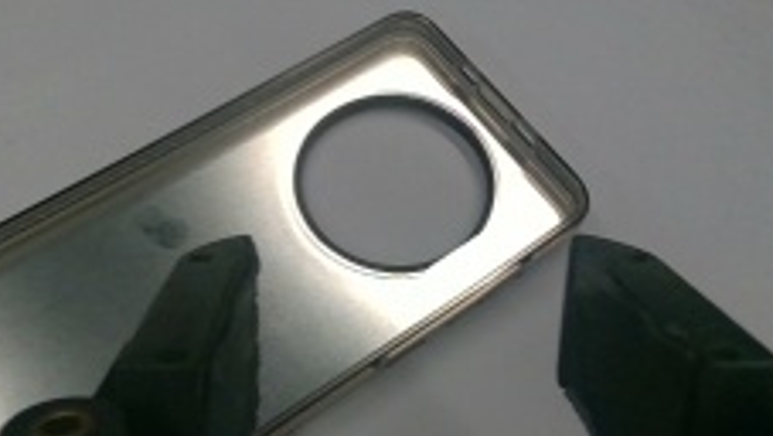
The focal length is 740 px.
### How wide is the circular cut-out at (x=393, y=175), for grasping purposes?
2.0 inches

